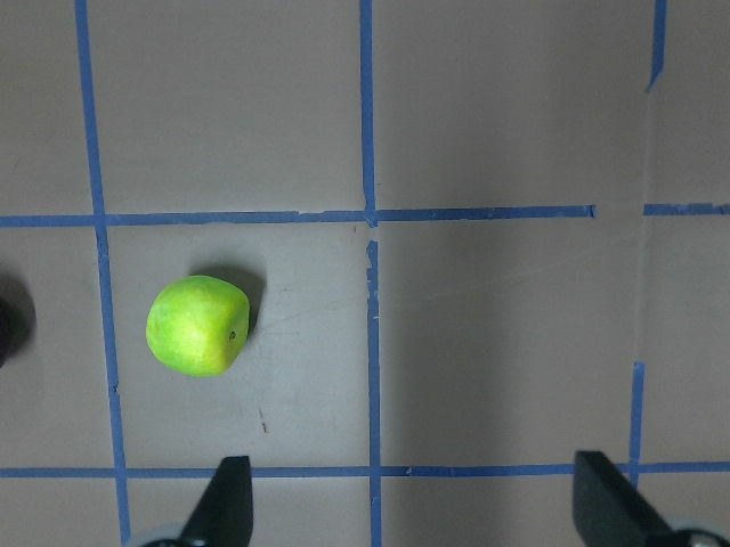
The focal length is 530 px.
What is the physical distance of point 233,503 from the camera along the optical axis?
0.127m

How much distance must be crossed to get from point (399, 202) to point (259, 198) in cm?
12.2

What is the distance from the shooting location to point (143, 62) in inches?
17.52

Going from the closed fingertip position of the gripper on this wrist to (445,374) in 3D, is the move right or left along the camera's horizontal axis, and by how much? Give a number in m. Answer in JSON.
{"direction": "right", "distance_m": 0.058}

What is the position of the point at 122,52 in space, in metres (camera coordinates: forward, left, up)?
(0.444, 0.206, 0.188)

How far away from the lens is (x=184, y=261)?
0.470m

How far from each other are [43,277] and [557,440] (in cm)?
48.9

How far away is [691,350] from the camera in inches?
18.64

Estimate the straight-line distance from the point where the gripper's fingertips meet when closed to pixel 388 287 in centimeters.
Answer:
31.4

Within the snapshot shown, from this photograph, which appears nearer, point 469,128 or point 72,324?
point 469,128

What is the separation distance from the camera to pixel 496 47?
0.440m

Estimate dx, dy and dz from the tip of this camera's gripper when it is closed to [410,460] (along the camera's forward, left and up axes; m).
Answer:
(0.333, -0.027, -0.115)

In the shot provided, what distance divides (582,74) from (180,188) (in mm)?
354

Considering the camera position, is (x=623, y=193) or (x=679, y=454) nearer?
(x=623, y=193)

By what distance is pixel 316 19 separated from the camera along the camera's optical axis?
43.8 centimetres

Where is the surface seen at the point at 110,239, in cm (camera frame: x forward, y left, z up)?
(46.8, 22.8, 3.2)

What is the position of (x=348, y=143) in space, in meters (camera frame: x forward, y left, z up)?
(0.453, 0.017, 0.114)

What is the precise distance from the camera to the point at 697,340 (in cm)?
47.2

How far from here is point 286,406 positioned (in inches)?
19.21

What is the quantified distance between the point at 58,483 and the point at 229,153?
0.354 meters

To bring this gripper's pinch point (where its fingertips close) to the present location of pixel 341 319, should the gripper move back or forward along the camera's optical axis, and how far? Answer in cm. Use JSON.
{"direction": "forward", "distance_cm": 31.5}

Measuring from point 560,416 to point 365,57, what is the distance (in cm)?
36.2

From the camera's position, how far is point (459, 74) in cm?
44.3

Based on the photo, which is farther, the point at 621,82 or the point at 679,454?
the point at 679,454

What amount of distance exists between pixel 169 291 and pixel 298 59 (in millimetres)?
218
